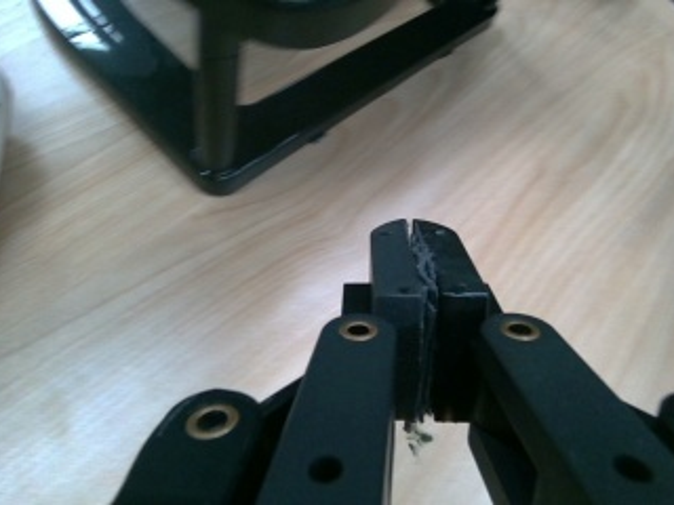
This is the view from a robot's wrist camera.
Tell me the distance from the viewpoint to the spot at <70, 102>. (in centimetres) -> approximately 22.0 centimeters
Tell me the distance from the viewpoint to the spot at <519, 144>. (in centimetres) -> approximately 28.7 centimeters
Tell me the distance from the viewpoint to the spot at <135, 137>. (in centimetres) -> approximately 22.1 centimeters
Tell me the distance from the viewpoint to the spot at <152, 419>. (in centimetres) -> approximately 17.0 centimeters
